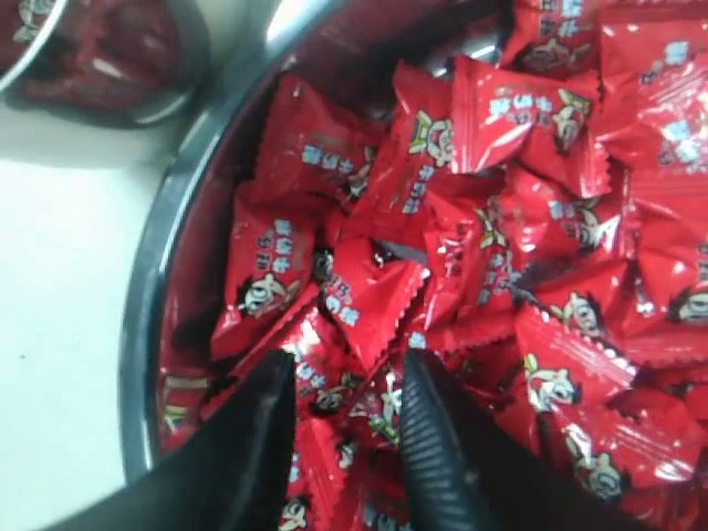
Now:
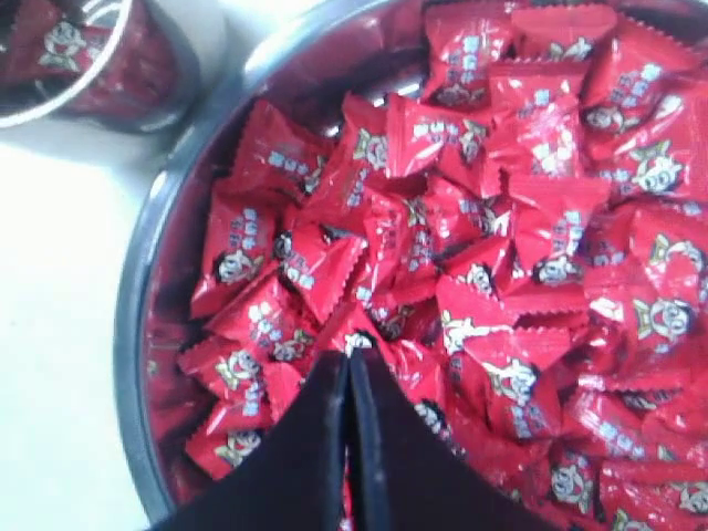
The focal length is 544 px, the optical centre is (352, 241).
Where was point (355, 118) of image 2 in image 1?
[411, 97]
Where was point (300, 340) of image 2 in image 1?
[348, 384]
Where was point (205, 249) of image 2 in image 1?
[227, 273]
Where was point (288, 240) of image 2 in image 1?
[330, 258]
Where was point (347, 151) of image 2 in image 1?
[402, 141]
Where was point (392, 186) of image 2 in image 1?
[462, 187]
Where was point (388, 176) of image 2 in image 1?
[455, 172]
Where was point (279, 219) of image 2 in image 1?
[320, 231]
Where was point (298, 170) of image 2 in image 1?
[340, 169]
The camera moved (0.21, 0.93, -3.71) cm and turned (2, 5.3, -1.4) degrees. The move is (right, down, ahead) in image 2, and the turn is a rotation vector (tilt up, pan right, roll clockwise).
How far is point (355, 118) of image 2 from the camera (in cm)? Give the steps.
Same point in image 1: (411, 97)
Lens distortion: small
Without the rotation = (411, 97) rotated by (-2, -5.3, 1.4) degrees = (363, 119)
Parallax in x = 363 - 355 = 8 px, too small to triangulate
Estimated depth ≈ 16.9 cm
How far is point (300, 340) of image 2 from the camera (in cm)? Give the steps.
Same point in image 1: (348, 384)
Lens distortion: small
Without the rotation = (348, 384) rotated by (-2, -5.3, 1.4) degrees = (293, 405)
Parallax in y = 405 - 340 = 65 px
Pixels from centre = 405 - 241 = 164 px
Depth = (focal length * move down - pixels from centre * move ahead) / parallax = (544 * 0.93 - 164 * (-3.71)) / 65 = (505.92 - (-608.44)) / 65 = 1114.36 / 65 = 17.1 cm
